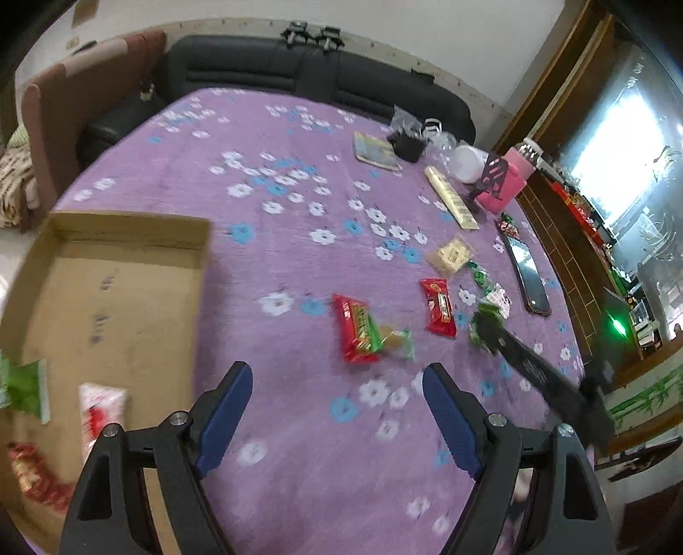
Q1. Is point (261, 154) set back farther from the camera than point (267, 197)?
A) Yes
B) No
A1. A

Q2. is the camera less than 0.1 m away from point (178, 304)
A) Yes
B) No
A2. B

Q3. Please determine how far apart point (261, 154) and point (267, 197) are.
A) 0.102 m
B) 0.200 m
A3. A

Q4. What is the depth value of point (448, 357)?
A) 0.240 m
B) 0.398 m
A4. A

